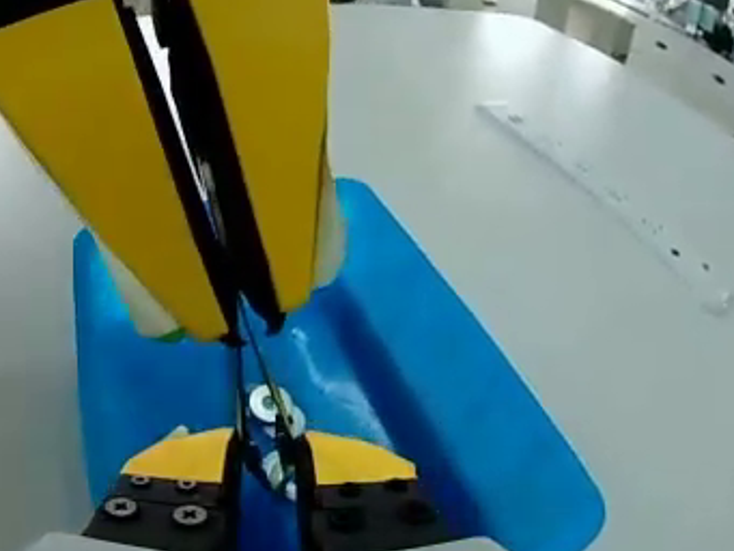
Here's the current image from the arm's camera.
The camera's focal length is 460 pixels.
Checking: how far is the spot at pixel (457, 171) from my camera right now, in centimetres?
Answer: 32.0 cm.
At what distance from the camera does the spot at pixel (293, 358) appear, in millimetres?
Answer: 185 mm.
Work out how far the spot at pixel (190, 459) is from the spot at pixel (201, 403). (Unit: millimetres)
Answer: 76 mm.
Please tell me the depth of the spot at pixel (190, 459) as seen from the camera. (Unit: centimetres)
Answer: 8.9 cm.
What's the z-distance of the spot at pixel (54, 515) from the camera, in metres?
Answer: 0.115 m.
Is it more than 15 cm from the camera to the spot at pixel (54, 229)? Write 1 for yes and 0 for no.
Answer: 1
